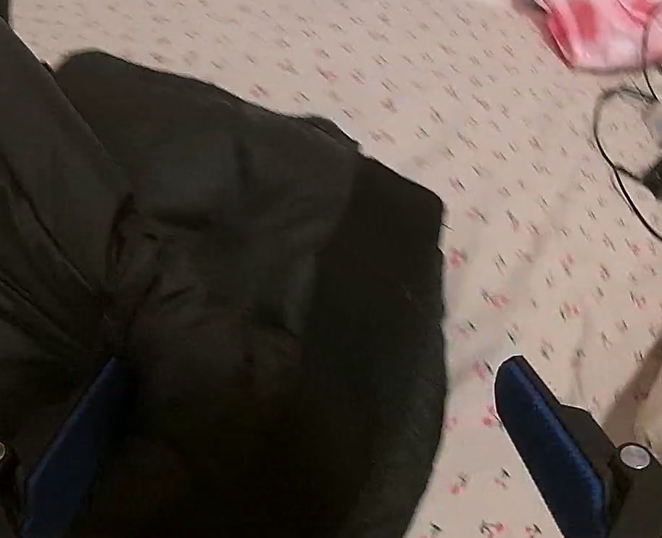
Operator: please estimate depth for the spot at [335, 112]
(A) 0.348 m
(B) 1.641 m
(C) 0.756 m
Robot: A
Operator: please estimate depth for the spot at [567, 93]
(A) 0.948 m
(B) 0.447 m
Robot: B
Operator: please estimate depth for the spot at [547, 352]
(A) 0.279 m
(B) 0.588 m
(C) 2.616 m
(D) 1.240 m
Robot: A
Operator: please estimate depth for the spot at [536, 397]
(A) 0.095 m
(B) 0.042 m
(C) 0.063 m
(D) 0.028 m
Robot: A
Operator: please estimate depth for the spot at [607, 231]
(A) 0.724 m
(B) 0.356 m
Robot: B
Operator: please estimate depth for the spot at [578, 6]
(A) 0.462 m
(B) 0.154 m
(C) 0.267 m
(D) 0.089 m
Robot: A
